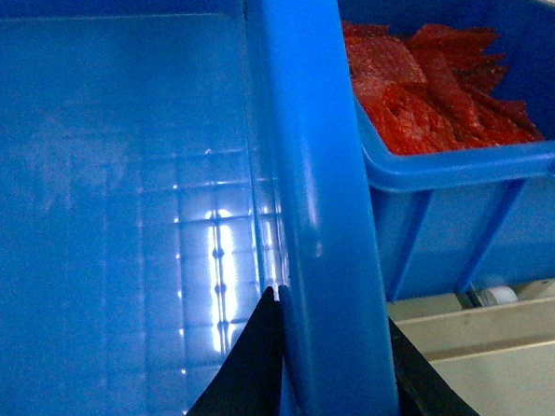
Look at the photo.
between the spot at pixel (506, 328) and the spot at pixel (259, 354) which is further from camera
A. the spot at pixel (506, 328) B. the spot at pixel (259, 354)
A
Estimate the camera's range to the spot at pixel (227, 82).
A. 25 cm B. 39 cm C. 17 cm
A
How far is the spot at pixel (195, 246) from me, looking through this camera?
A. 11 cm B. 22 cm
B
